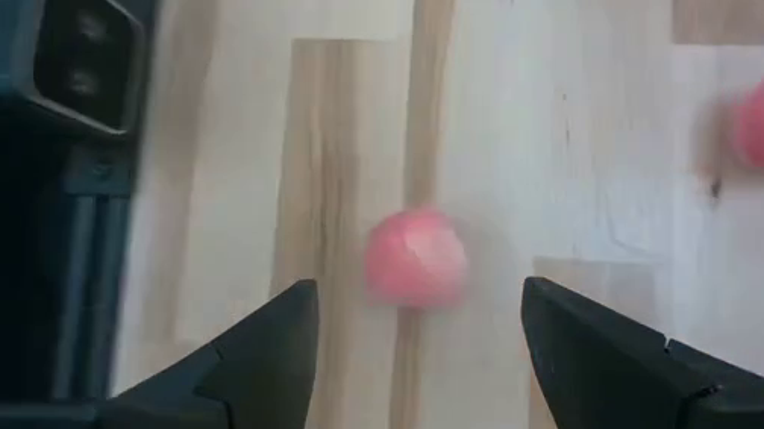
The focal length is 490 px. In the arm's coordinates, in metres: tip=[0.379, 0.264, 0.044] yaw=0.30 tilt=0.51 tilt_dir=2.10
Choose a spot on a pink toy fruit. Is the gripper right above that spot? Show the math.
Pink toy fruit: pixel (416, 258)
Spot straight below the gripper: (425, 292)
Gap right in the picture: about -0.003 m
Gap up in the picture: about 0.010 m
Picture right, in the arm's axes = (cos(yaw), sin(yaw)) = (cos(0.30), sin(0.30)) = (0.955, 0.296)
Picture up, in the arm's axes = (-sin(yaw), cos(yaw)) = (-0.296, 0.955)
Move = gap right * picture right + gap up * picture up = -0.003 * (0.955, 0.296) + 0.010 * (-0.296, 0.955) = (-0.006, 0.009) m
Goal = tip + move = (0.379, 0.264) + (-0.006, 0.009) = (0.373, 0.273) m
Distance to move = sqrt((-0.006)^2 + 0.009^2) = 0.011 m
Lined up (within 0.02 m)? 0.011 < 0.02, so yes
